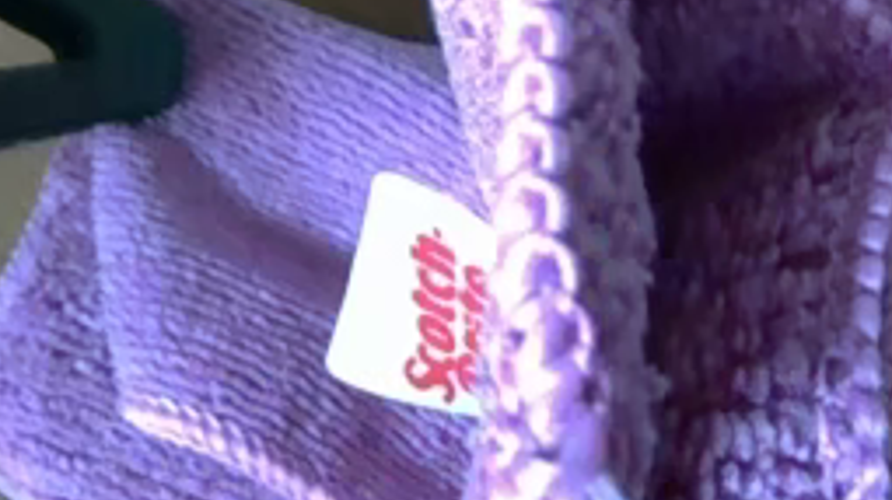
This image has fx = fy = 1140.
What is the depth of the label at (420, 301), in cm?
16.3
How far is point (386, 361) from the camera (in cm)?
16.5
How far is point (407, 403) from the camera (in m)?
0.17
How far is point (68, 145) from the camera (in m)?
0.19
